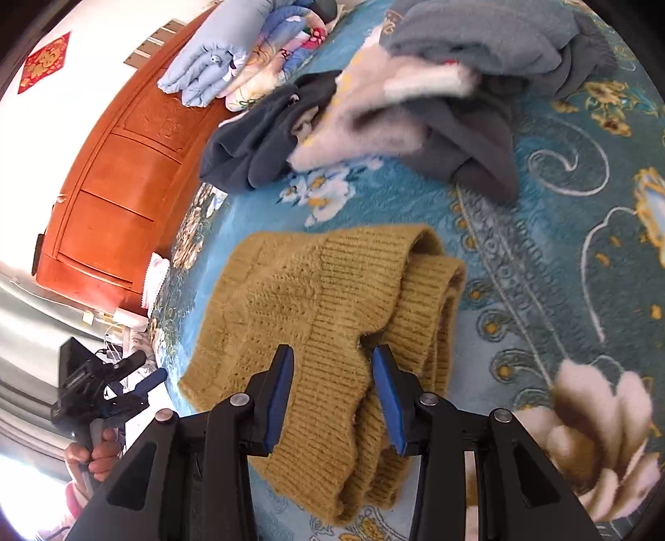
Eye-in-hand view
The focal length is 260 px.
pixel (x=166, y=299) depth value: 68 cm
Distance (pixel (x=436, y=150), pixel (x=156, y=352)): 82 cm
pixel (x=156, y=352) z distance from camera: 62 cm
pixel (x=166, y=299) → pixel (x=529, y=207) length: 86 cm
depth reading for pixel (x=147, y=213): 76 cm
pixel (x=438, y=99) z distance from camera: 13 cm
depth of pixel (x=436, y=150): 16 cm
